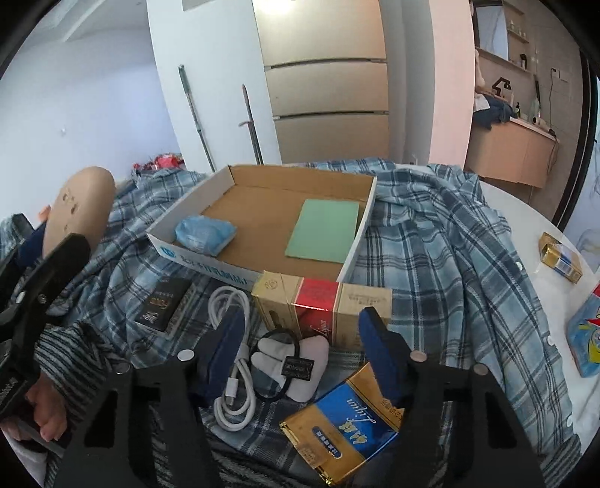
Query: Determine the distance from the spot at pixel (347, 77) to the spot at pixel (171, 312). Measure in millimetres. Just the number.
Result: 1006
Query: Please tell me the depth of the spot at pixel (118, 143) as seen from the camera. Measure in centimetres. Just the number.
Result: 201
